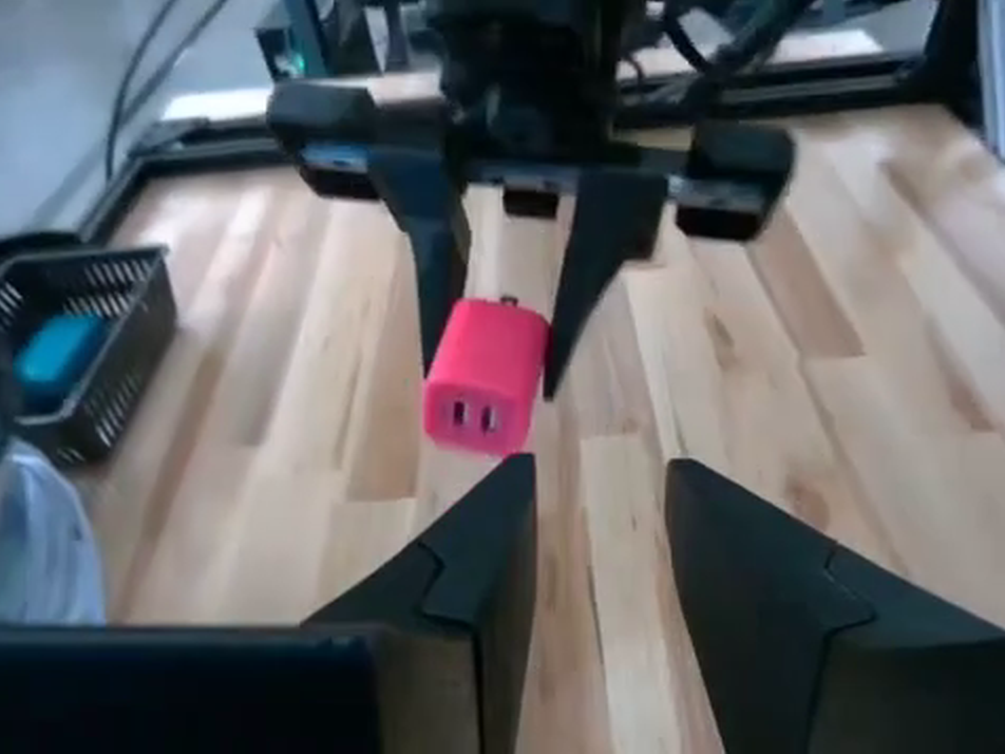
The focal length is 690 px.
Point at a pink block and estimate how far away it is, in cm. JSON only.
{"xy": [482, 383], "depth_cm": 20.0}
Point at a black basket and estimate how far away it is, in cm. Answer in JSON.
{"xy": [102, 281], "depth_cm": 48.1}
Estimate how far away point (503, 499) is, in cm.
8.9
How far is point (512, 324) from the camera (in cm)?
22.1
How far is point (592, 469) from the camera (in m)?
0.38
